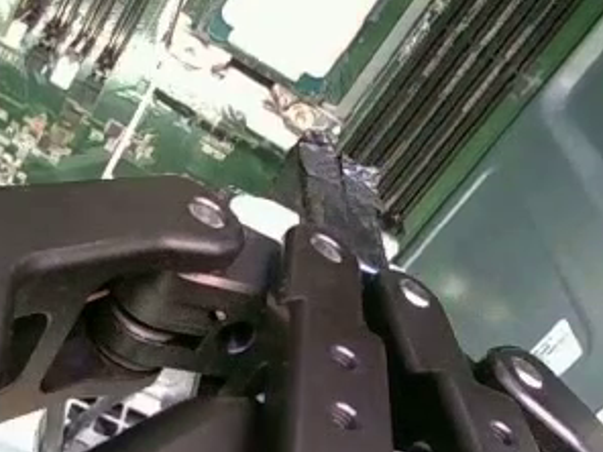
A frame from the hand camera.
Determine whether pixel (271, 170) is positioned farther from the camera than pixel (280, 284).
yes
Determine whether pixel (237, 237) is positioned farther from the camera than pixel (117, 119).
no
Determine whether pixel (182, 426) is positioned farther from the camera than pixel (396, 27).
no
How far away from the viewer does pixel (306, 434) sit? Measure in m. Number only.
0.08
